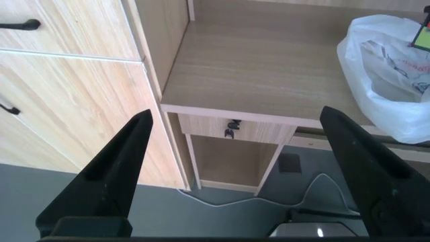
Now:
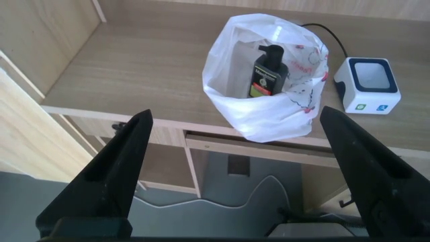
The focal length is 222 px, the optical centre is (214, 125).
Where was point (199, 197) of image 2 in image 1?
[255, 196]
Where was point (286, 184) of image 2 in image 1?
[339, 181]
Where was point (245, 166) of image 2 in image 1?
[297, 164]
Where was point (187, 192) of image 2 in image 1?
[245, 191]
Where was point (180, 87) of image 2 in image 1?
[294, 85]
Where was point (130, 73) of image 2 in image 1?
[239, 72]
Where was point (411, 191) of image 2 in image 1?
on the gripper
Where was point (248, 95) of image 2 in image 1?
hidden
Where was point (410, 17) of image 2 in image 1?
out of view
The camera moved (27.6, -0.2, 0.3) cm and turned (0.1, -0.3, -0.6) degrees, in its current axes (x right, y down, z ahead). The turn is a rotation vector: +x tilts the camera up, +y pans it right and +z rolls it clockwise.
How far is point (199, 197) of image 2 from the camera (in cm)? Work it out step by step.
Match in image 1: (255, 196)
Lens distortion: small
With the camera's turn undone = (255, 196) rotated by (-0.1, 0.3, 0.6) degrees = (255, 197)
Parallax in x = 255 - 199 = 56 px
Pixels from centre = 255 - 214 = 41 px
Depth = (focal length * move right - pixels from centre * move ahead) / parallax = (222 * 27.6 - 41 * 0.3) / 56 = (6127.2 - 12.3) / 56 = 6114.9 / 56 = 109.2 cm
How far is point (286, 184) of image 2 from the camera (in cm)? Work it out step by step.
Match in image 1: (339, 181)
Lens distortion: small
With the camera's turn undone = (339, 181) rotated by (-0.1, 0.3, 0.6) degrees = (340, 183)
Parallax in x = 340 - 286 = 54 px
Pixels from centre = 340 - 214 = 126 px
Depth = (focal length * move right - pixels from centre * move ahead) / parallax = (222 * 27.6 - 126 * 0.3) / 54 = (6127.2 - 37.8) / 54 = 6089.4 / 54 = 112.8 cm
